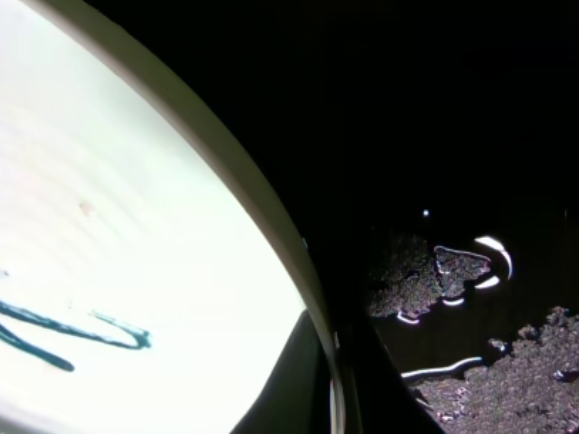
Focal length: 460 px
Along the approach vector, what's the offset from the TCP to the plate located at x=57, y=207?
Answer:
2.3 cm.
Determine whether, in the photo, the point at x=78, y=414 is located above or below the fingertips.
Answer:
Below.
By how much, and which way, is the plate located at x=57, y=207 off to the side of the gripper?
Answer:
6.2 cm left.
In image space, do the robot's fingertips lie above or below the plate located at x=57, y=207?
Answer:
Below.
